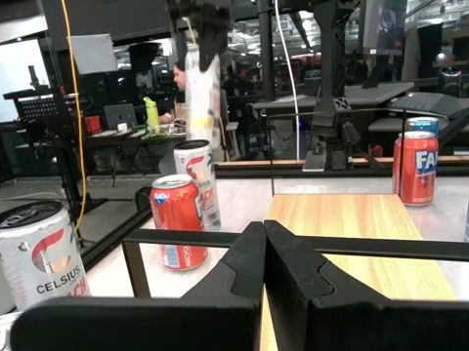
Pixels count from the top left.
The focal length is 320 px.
Q: To widen the gap between the silver can located at [33, 238] and the red can located at [415, 179] by moving only the silver can located at [33, 238], should it be shoved left or right in the image?
(1) right
(2) left
A: 2
Q: Suppose we store range-from-camera for the red can located at [415, 179] and the silver can located at [33, 238]. Which gets the maximum of the two ranges, the red can located at [415, 179] or the silver can located at [33, 238]?
(1) the red can
(2) the silver can
A: 1
Q: If you slide a sheet of paper up over the printed photo from its bottom edge, which of the red can located at [415, 179] or the silver can located at [33, 238] gets hidden first?
(1) the silver can
(2) the red can
A: 1
Q: Would shoving the red can located at [415, 179] leftward bring it closer to the middle of the picture?
(1) yes
(2) no
A: 1
Q: Pulling the silver can located at [33, 238] to centre it in the picture: is the leading edge its left or right side?
(1) right
(2) left
A: 1
Q: If your eyes travel up the frame, which of the silver can located at [33, 238] or the red can located at [415, 179] is the final one they meet?
(1) the red can
(2) the silver can
A: 1
